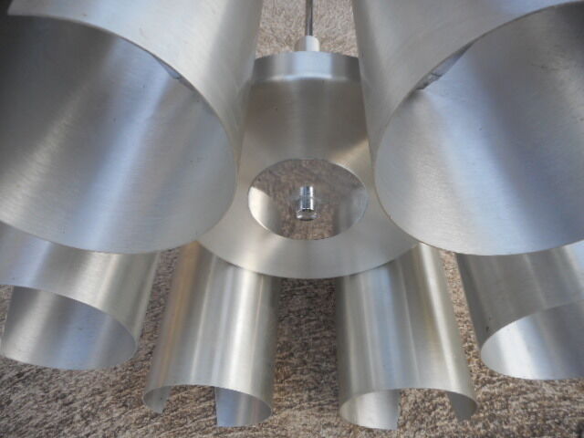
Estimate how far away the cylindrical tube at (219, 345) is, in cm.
39.1
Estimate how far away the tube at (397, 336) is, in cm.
38.1
